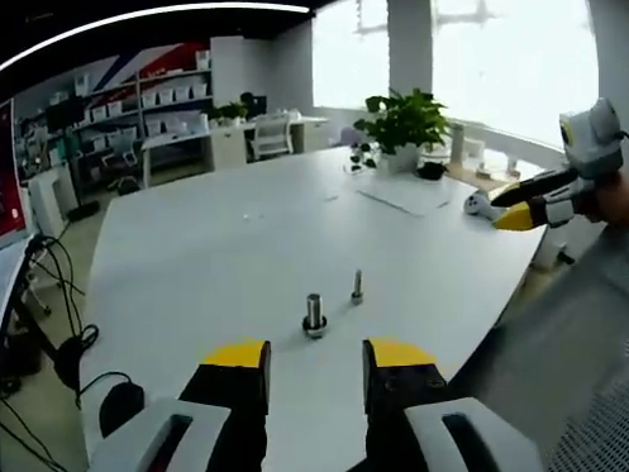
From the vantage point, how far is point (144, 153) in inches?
107.38

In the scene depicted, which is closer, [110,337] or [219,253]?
[110,337]

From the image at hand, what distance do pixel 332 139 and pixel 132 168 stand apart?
3769mm

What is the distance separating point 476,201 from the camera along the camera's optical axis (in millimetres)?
674

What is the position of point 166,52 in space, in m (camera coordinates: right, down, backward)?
(-3.148, -3.851, -4.004)

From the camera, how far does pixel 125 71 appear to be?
3686 millimetres

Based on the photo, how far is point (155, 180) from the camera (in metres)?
3.69

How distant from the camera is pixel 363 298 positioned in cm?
43.4

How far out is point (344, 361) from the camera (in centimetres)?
32.6

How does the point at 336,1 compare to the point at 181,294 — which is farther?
the point at 336,1

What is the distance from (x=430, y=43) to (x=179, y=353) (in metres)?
3.34

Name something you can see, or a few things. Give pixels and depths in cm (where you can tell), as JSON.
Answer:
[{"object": "grey mesh chair", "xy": [606, 358]}, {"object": "black mouse", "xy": [120, 406], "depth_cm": 21.6}, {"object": "thin threaded stud", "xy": [357, 286], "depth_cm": 41.3}]

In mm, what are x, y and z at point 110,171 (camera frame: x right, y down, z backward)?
(-3864, -1168, -3859)

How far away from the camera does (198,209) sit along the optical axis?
0.78 m

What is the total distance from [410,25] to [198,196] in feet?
10.38

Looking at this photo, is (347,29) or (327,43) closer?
(347,29)

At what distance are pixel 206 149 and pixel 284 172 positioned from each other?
8.821 feet

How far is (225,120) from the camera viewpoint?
3.37 meters
